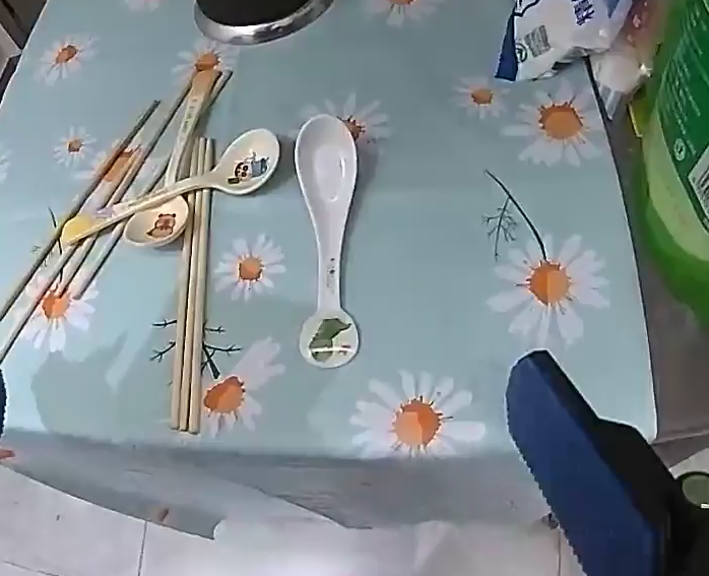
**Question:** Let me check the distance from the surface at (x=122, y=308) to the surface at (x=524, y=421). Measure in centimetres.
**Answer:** 29.4 centimetres

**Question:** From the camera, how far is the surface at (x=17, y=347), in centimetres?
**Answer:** 35.3 centimetres

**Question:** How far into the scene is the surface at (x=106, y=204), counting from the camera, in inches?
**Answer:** 15.3 inches

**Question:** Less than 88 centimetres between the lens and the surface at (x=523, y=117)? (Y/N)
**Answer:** Y

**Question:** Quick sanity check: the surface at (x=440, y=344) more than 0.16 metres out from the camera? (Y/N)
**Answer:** Y

